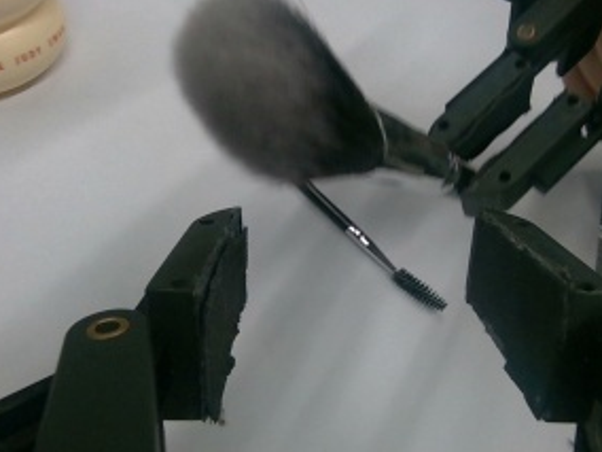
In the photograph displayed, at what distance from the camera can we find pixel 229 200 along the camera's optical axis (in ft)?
0.720

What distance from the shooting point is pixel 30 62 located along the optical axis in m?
0.218

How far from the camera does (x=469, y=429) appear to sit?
0.180 metres

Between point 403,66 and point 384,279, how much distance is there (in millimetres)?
182

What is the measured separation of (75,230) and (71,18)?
154mm

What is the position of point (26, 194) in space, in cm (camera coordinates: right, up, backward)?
(-11.6, 1.3, -19.7)

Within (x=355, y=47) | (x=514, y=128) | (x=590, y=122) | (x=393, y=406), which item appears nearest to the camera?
(x=590, y=122)

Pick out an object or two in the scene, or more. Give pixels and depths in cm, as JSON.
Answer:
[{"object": "thin black spoolie wand", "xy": [378, 249], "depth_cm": 21.7}]

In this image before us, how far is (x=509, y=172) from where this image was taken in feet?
0.409

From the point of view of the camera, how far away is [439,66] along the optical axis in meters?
0.336

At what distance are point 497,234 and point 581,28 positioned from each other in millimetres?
99

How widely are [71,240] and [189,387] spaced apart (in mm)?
138

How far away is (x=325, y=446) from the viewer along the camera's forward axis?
0.165 m

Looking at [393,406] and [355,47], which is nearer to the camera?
[393,406]

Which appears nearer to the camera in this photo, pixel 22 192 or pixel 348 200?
pixel 22 192

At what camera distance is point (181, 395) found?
0.076 m

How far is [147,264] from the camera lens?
0.191 metres

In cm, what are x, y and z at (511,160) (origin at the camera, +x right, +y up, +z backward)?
(5.8, 1.8, -12.3)
